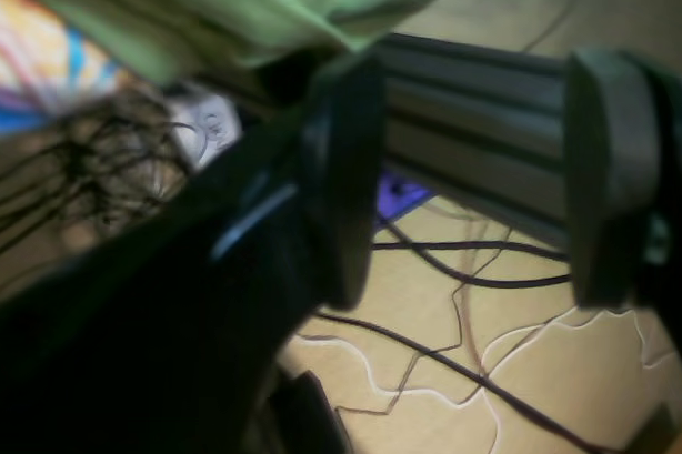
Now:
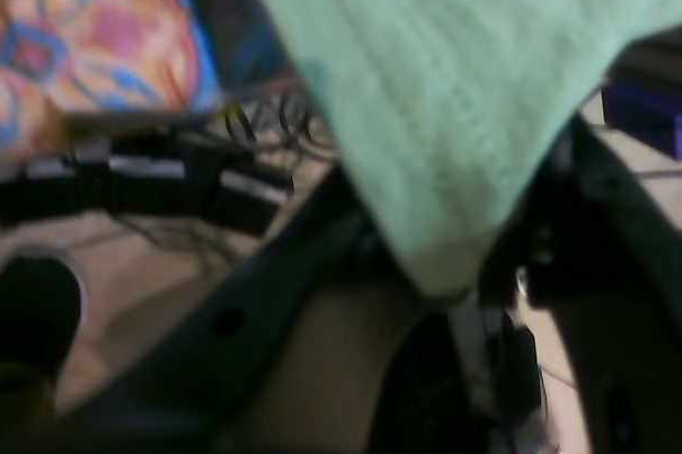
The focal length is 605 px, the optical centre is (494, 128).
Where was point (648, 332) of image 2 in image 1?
on the gripper
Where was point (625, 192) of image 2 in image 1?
on the gripper
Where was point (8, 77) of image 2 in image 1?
out of view
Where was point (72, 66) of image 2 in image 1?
out of view
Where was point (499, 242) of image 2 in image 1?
moved
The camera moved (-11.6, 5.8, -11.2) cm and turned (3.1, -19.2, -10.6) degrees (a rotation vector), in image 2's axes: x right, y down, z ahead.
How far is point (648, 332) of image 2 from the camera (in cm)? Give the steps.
Same point in image 1: it moves with the camera, so can't triangulate
Depth by eye ≈ 6.9 cm
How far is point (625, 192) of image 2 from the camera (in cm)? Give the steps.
Same point in image 1: it moves with the camera, so can't triangulate
Depth by eye ≈ 8.6 cm
